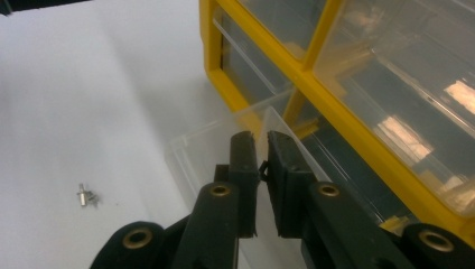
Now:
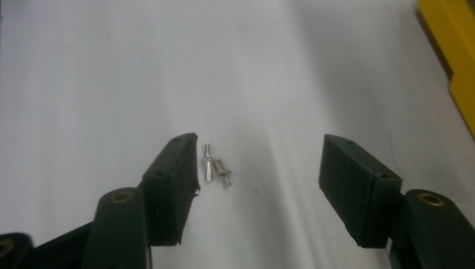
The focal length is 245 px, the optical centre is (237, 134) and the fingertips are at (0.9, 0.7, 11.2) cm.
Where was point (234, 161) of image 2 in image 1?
[101, 190]
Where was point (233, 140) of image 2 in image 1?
[100, 178]
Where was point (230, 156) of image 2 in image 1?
[98, 187]
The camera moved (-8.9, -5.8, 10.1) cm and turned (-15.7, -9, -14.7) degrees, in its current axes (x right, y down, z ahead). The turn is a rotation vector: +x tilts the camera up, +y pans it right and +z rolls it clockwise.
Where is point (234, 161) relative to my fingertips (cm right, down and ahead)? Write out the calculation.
In image 1: (101, 190)
Lens distortion: small
Corrected for the turn = (101, 190) rotated by (15.7, 9, 14.7) degrees = (148, 92)
Parallax in x = 148 - 234 = -86 px
Pixels from centre = 148 - 237 = -89 px
Depth = (focal length * move right - pixels from centre * move ahead) / parallax = (245 * (-8.9) - (-89) * 10.1) / (-86) = (-2180.5 - (-898.9)) / (-86) = -1281.6 / (-86) = 14.9 cm
Right of the camera = (x - centre x) * depth / focal length = (234 - 237) * 14.9 / 245 = -0.2 cm
Down from the camera = (y - centre y) * depth / focal length = (161 - 134) * 14.9 / 245 = 1.6 cm
Offset = (right, down, depth) - fingertips = (-0.2, 1.6, 14.9) - (0.9, 0.7, 11.2) = (-1.1, 0.9, 3.7) cm
Between the fingers? no
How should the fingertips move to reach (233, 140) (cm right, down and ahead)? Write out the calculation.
In image 1: (100, 178)
Lens distortion: small
Corrected for the turn = (100, 178) rotated by (15.7, 9, 14.7) degrees = (148, 81)
Parallax in x = 148 - 233 = -85 px
Pixels from centre = 148 - 237 = -89 px
Depth = (focal length * move right - pixels from centre * move ahead) / parallax = (245 * (-8.9) - (-89) * 10.1) / (-85) = (-2180.5 - (-898.9)) / (-85) = -1281.6 / (-85) = 15.1 cm
Right of the camera = (x - centre x) * depth / focal length = (233 - 237) * 15.1 / 245 = -0.2 cm
Down from the camera = (y - centre y) * depth / focal length = (140 - 134) * 15.1 / 245 = 0.4 cm
Offset = (right, down, depth) - fingertips = (-0.2, 0.4, 15.1) - (0.9, 0.7, 11.2) = (-1.1, -0.3, 3.9) cm
Between the fingers? no
